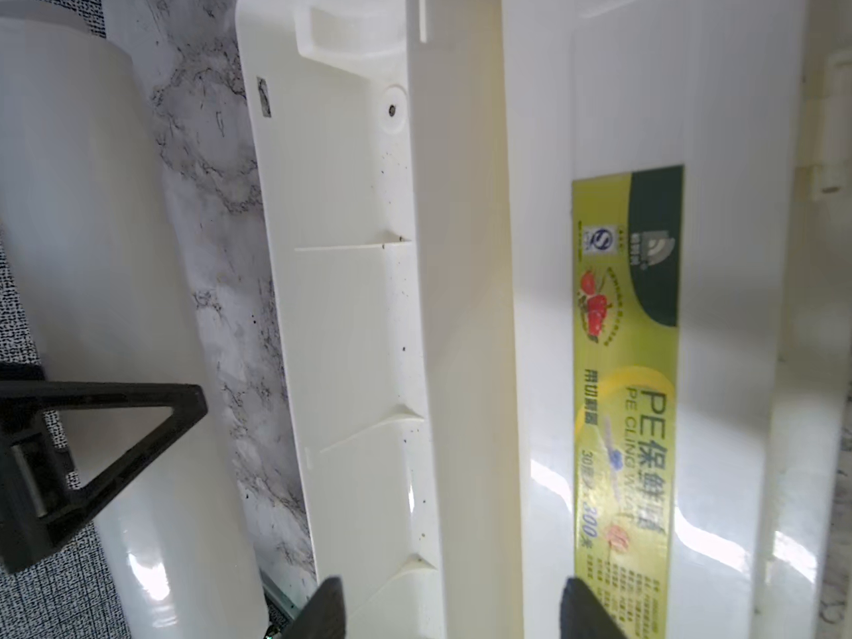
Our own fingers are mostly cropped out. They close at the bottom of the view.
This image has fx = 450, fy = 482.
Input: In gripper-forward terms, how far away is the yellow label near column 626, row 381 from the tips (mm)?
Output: Along where the gripper points, the separation between its tips and the yellow label near column 626, row 381 is 54 mm.
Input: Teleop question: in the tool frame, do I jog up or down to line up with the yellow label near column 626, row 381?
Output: For pointing at the yellow label near column 626, row 381, the required vertical shift in gripper coordinates is up.
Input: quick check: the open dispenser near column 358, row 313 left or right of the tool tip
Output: Relative to the end effector, the open dispenser near column 358, row 313 falls on the left.
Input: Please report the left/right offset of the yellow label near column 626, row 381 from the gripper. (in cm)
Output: The lateral shift required before the jaws line up with the yellow label near column 626, row 381 is 5 cm right.
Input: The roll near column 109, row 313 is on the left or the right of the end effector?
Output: For alignment with the roll near column 109, row 313, the direction of travel is left.
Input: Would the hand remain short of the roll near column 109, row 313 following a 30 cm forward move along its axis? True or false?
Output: False.
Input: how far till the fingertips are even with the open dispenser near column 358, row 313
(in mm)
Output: Counting only the direction the gripper points, the open dispenser near column 358, row 313 is ahead of the jaw tips by 142 mm.
